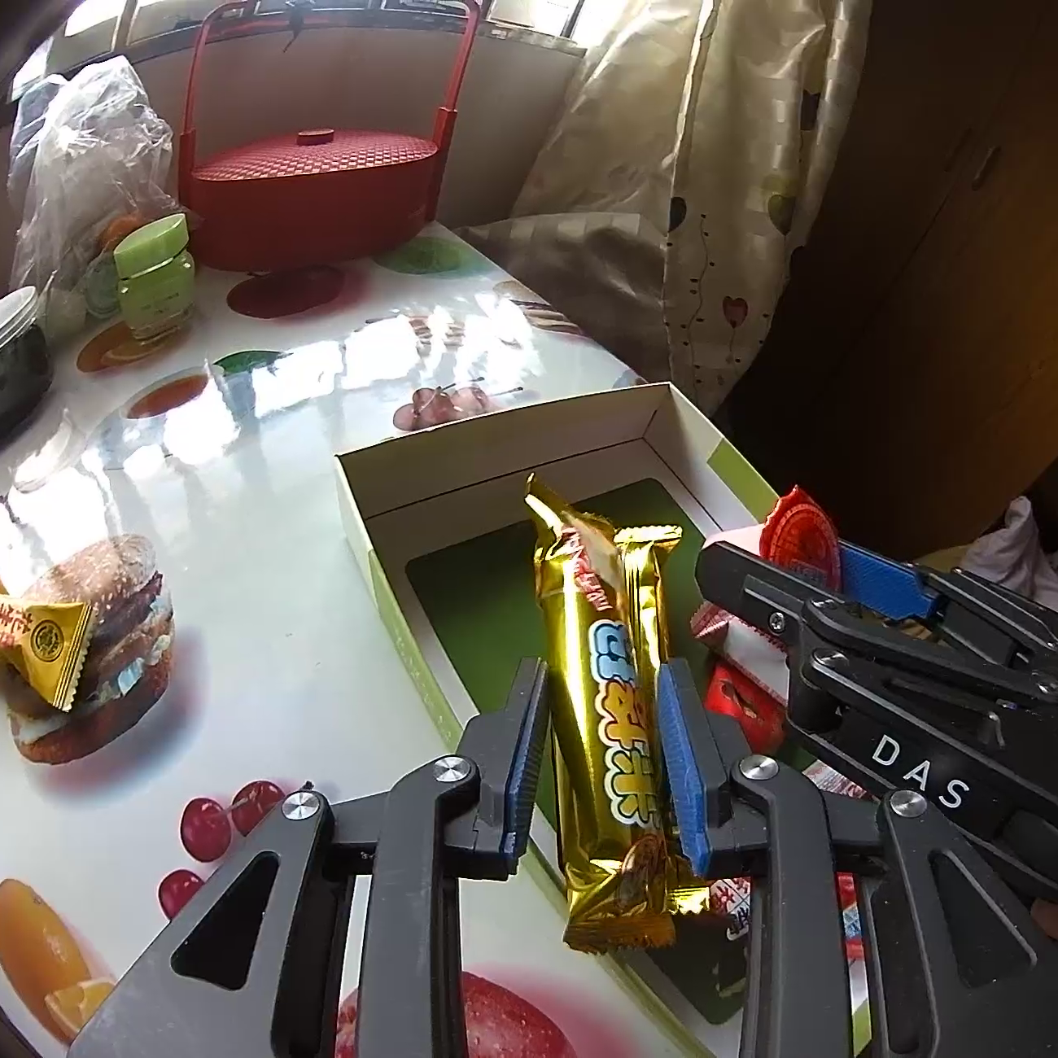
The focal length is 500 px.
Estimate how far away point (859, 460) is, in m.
0.81
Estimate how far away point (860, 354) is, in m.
0.72
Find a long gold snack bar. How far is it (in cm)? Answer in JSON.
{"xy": [609, 817], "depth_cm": 9.0}
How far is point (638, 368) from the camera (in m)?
0.56
